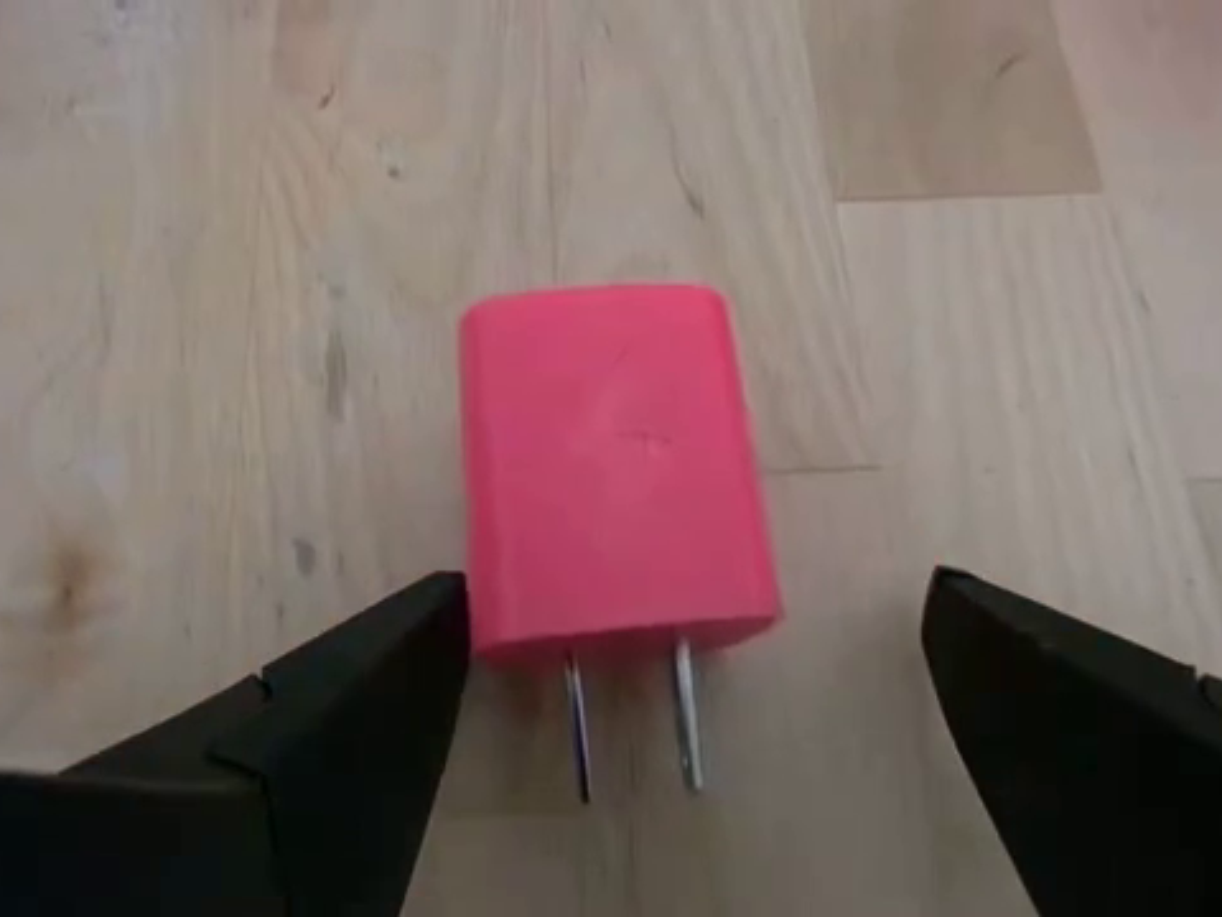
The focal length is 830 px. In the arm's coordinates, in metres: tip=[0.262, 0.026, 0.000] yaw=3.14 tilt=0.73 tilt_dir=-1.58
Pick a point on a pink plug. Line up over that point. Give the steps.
Pink plug: at (614, 472)
Spot straight below the gripper: (691, 601)
Error right in the picture ~ -0.011 m
Error up in the picture ~ 0.009 m
Picture right, in the arm's axes = (cos(yaw), sin(yaw)) = (cos(3.14), sin(3.14)) = (-1.000, 0.002)
Picture up, in the arm's axes = (-sin(yaw), cos(yaw)) = (-0.002, -1.000)
Move = error right * picture right + error up * picture up = -0.011 * (-1.000, 0.002) + 0.009 * (-0.002, -1.000) = (0.011, -0.009) m
New position = tip + move = (0.262, 0.026) + (0.011, -0.009) = (0.273, 0.017) m
Length of the move = sqrt(0.011**2 + (-0.009)**2) = 0.014 m
Lined up before moving (within 0.02 m)? 0.014 < 0.02, so yes
